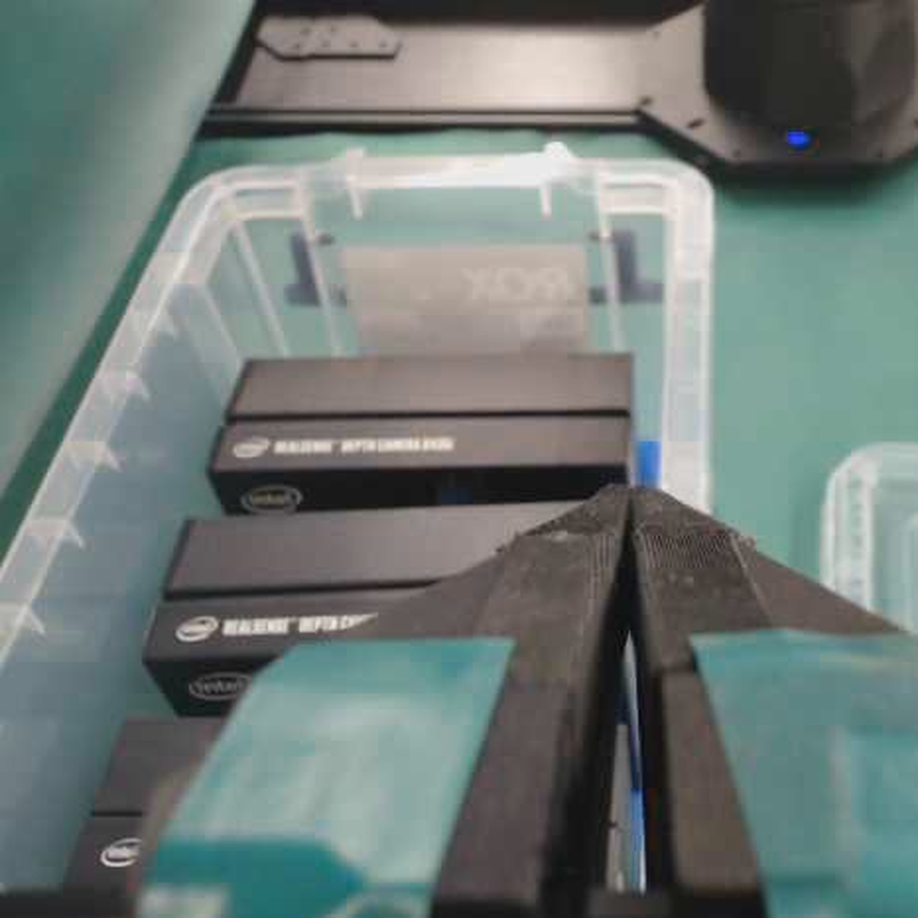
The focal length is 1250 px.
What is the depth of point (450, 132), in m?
0.745
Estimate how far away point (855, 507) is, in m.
0.522
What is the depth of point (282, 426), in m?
0.427
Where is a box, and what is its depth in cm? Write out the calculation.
Pixel: (448, 461)
Edges: (211, 469), (628, 455)
Size in pixels = sqrt((628 - 211)^2 + (469 - 455)^2) = 417 px
Physical size: about 13.9 cm
Distance = focal length * physical size / size in pixels = 1250 * 13.9 / 417 = 41.7 cm
